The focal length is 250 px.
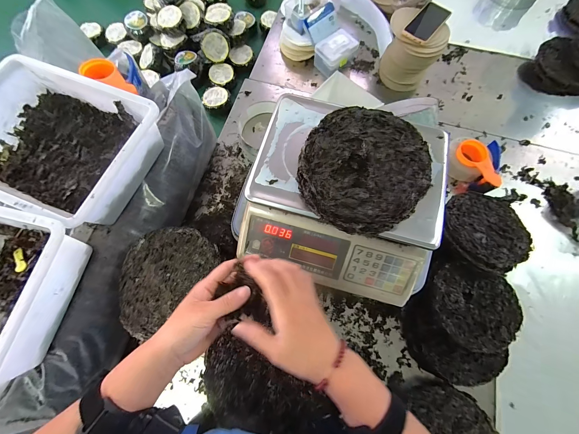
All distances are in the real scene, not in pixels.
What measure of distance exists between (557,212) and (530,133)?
259 millimetres

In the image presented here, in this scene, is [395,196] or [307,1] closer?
[395,196]

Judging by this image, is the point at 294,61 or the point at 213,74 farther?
the point at 213,74

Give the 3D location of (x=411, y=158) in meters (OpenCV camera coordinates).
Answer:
(0.190, -0.091, 0.384)

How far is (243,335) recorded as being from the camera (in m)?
0.278

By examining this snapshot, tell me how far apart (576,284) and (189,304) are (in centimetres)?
92.6

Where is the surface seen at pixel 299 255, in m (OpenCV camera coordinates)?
(0.018, 0.071, 0.454)

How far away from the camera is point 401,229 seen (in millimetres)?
409

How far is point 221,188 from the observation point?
2.375ft

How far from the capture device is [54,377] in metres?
0.449

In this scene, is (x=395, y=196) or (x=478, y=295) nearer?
(x=395, y=196)

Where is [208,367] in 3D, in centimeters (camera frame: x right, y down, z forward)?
(-12.5, 23.3, 38.2)

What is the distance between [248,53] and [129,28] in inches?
31.13

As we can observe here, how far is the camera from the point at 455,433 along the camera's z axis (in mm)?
520

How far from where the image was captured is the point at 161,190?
23.22 inches

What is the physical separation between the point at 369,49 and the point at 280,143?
0.707 m

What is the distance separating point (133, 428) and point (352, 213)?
13.87 inches

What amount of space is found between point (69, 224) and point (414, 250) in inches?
22.55

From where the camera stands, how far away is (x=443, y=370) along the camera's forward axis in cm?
55.3

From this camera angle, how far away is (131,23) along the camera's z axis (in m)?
1.606

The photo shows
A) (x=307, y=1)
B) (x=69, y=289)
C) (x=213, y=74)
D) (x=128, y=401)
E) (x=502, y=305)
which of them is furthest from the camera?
(x=213, y=74)

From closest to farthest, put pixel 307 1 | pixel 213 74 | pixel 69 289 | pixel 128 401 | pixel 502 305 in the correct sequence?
pixel 128 401
pixel 69 289
pixel 502 305
pixel 307 1
pixel 213 74

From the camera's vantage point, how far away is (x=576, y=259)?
65.9 centimetres
